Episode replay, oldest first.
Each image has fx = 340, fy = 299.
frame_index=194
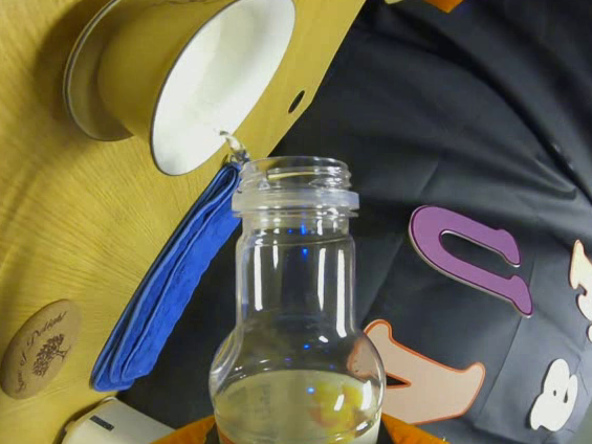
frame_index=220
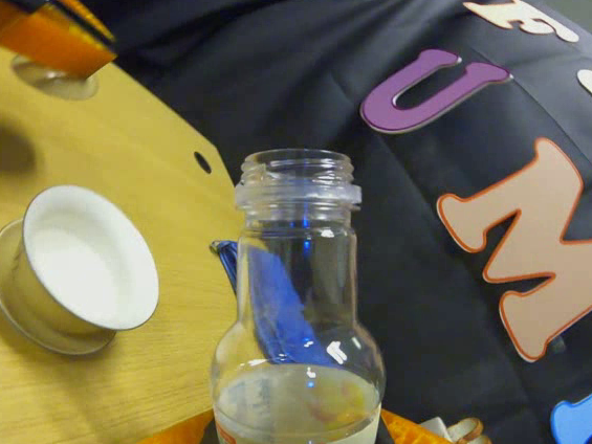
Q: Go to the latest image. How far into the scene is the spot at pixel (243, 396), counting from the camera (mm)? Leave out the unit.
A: 87
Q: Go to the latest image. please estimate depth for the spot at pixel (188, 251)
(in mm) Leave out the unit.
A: 441
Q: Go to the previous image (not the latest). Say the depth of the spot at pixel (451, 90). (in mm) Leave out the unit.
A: 755
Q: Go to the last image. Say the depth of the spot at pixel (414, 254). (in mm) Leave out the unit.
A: 599
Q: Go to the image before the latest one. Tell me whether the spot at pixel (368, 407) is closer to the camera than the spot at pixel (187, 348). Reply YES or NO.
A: YES.
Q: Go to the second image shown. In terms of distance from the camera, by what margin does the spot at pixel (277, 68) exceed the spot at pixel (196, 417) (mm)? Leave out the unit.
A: 691
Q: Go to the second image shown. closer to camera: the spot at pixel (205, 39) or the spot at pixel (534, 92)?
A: spot at pixel (534, 92)
